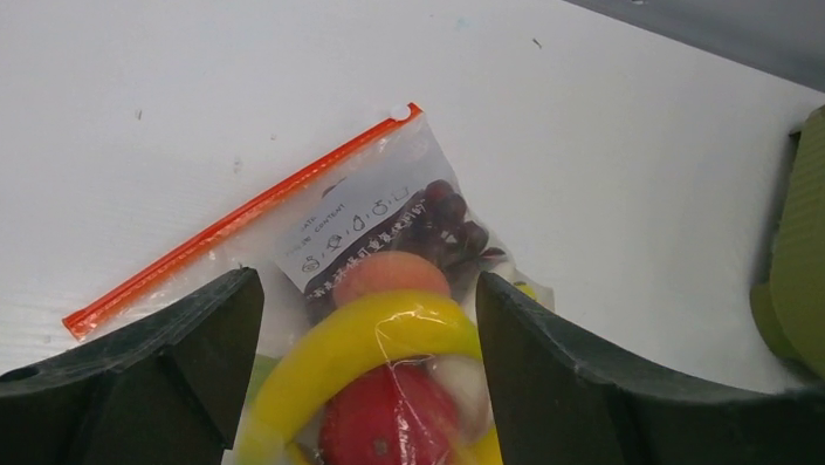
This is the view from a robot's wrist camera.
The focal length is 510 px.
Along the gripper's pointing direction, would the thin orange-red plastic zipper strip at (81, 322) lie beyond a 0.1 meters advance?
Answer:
Nope.
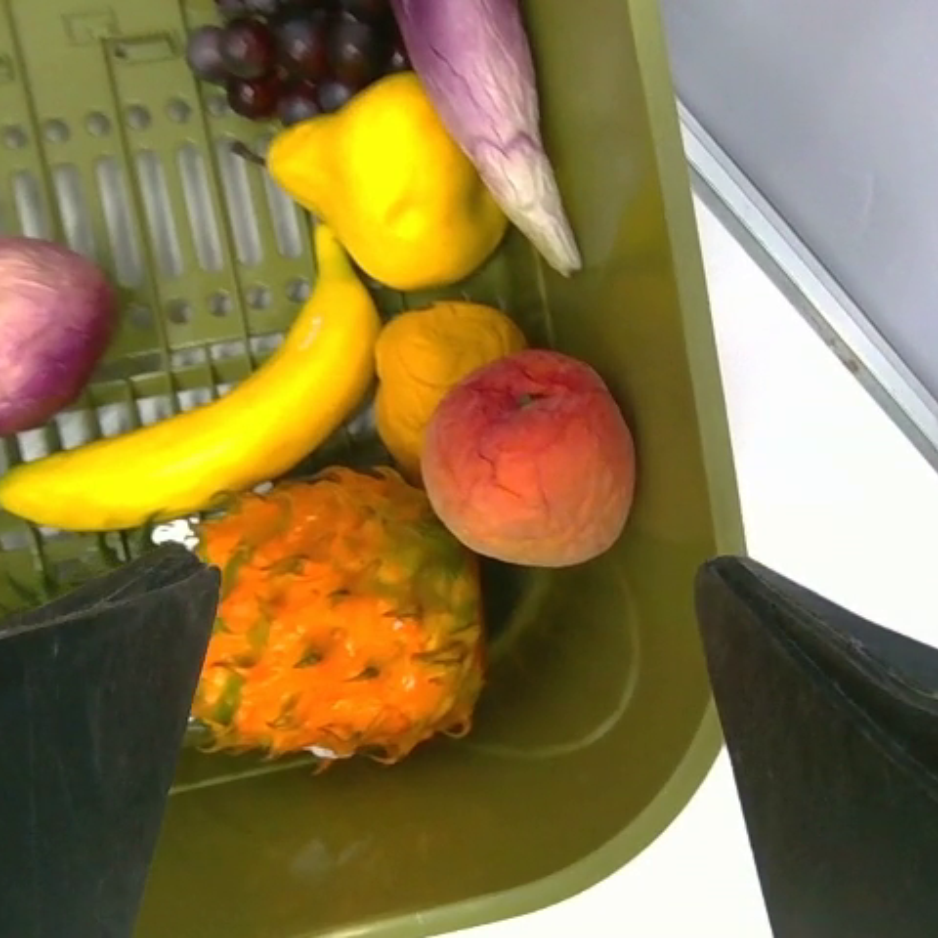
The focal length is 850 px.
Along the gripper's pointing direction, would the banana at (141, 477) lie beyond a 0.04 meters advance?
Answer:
Yep.
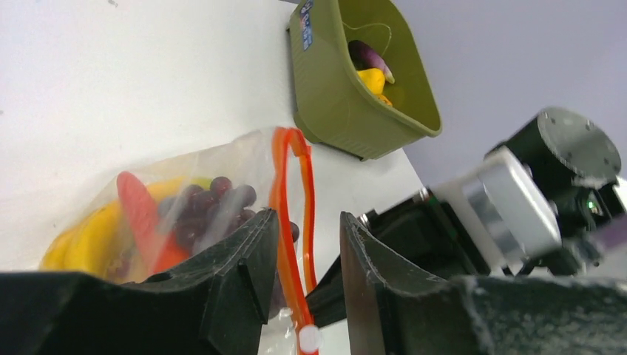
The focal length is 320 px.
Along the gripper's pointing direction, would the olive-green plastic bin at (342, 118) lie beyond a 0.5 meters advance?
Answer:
Nope.
